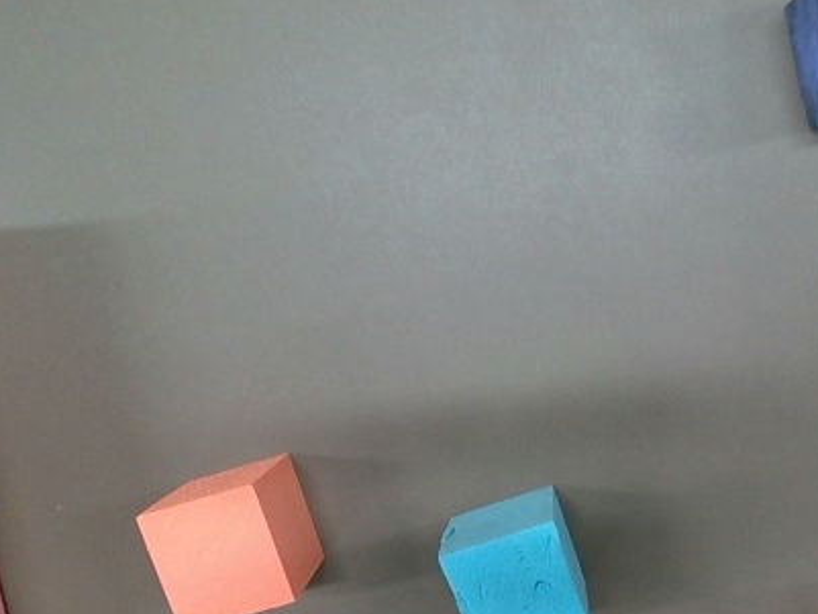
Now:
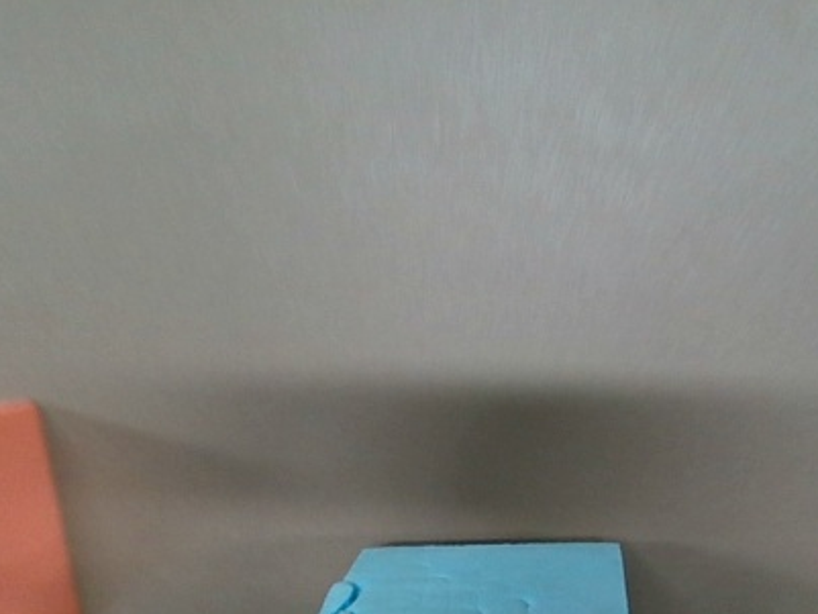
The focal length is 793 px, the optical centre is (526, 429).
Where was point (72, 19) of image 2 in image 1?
[284, 288]
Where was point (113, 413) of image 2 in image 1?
[325, 453]
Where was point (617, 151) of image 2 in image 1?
[527, 301]
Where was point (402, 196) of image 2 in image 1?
[439, 336]
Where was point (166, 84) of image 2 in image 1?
[328, 307]
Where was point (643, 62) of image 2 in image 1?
[531, 262]
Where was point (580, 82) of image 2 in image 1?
[506, 275]
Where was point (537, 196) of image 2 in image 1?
[497, 325]
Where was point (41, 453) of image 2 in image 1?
[296, 478]
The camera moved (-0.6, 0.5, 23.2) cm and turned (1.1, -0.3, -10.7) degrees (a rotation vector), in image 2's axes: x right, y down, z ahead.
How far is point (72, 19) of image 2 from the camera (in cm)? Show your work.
Same point in image 1: (284, 288)
Lens distortion: small
With the camera's turn undone = (284, 288) rotated by (-1.1, 0.3, 10.7) degrees = (318, 262)
Shift in x = 318 − 72 = 246 px
Pixels from centre = 318 − 526 = -208 px
Depth = (focal length × move right − pixels from centre × move ahead) ÷ shift = (793 × (-0.6) − (-208) × 23.2) ÷ 246 = (-475.8 − (-4825.6)) ÷ 246 = 4349.8 ÷ 246 = 17.7 cm
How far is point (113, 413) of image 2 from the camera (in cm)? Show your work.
Same point in image 1: (325, 453)
Lens distortion: small
With the camera's turn undone = (325, 453) rotated by (-1.1, 0.3, 10.7) degrees = (327, 431)
Shift in x = 327 − 113 = 214 px
Pixels from centre = 327 − 526 = -199 px
Depth = (focal length × move right − pixels from centre × move ahead) ÷ shift = (793 × (-0.6) − (-199) × 23.2) ÷ 214 = (-475.8 − (-4616.8)) ÷ 214 = 4141 ÷ 214 = 19.4 cm
